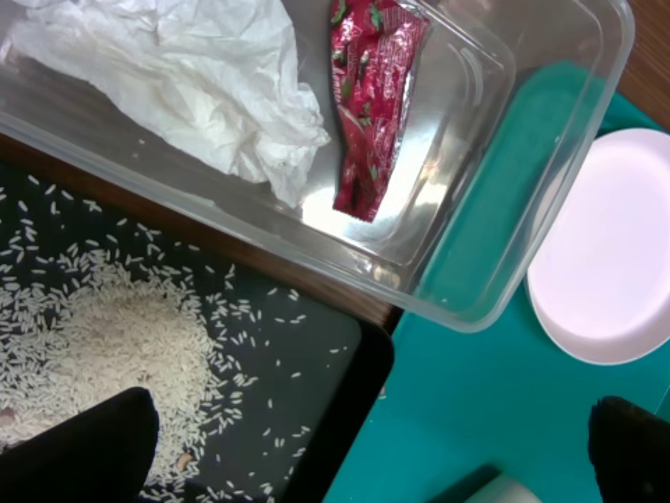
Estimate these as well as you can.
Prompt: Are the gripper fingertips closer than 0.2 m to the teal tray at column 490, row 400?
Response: No

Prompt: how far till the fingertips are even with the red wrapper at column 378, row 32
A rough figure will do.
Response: 0.21 m

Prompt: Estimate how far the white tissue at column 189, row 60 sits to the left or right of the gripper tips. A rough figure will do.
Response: 0.10 m to the left

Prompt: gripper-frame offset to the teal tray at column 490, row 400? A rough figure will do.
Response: 0.09 m to the right; 0.19 m down; 0.20 m forward

